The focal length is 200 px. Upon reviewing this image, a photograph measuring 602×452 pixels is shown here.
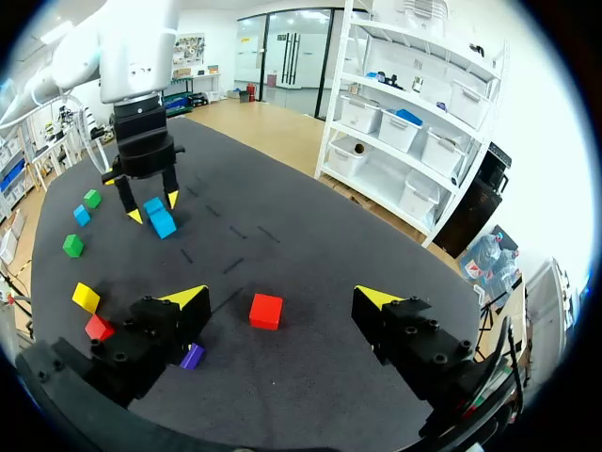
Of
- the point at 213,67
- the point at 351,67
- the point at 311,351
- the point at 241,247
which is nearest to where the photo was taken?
the point at 311,351

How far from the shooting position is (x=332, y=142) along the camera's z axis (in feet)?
4.852

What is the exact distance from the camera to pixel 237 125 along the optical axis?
2405mm

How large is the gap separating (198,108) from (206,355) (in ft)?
12.630

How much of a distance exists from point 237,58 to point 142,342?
4.511m

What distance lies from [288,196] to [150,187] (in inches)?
11.76

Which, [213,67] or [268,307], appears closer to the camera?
[268,307]

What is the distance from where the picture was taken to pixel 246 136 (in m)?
2.188

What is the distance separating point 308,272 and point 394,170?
1.697 metres

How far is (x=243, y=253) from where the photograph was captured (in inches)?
10.65

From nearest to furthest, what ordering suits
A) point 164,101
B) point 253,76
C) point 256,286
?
point 256,286
point 164,101
point 253,76

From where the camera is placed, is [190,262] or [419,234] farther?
[419,234]

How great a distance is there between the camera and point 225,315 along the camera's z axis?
0.670 feet

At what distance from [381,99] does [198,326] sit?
72.32 inches

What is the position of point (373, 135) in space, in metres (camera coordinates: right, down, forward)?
(0.599, -0.592, 1.217)

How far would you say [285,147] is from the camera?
2065 millimetres

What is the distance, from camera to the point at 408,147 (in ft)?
3.481

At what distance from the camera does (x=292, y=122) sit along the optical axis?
8.834 feet

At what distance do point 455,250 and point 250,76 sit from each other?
4.203 meters

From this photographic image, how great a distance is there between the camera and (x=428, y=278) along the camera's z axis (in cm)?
26.5

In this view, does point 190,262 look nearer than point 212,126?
Yes

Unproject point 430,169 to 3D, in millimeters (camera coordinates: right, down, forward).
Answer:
(892, -311, 992)

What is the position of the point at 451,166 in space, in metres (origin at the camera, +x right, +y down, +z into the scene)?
(1.022, -0.335, 0.908)
